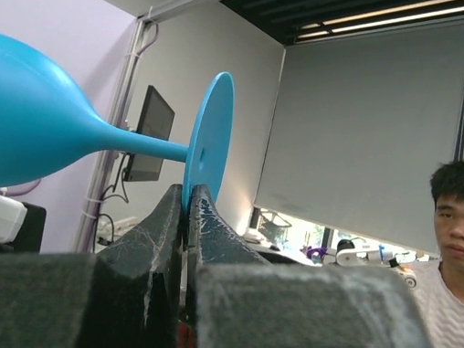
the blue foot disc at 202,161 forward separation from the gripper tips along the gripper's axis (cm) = 0.9
